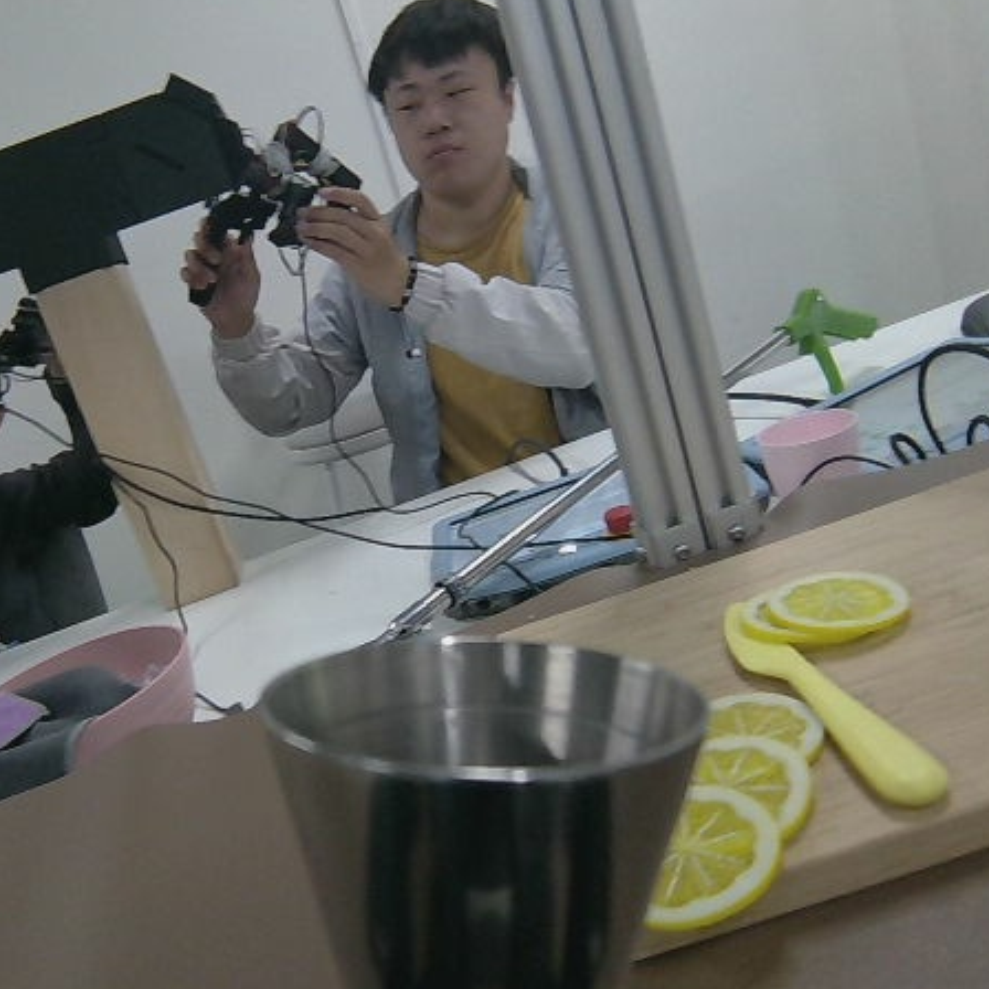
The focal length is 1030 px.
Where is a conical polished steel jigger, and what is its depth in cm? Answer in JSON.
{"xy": [486, 791], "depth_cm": 16.1}
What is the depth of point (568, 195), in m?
0.541
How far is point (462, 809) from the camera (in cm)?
16.1
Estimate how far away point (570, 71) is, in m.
0.525
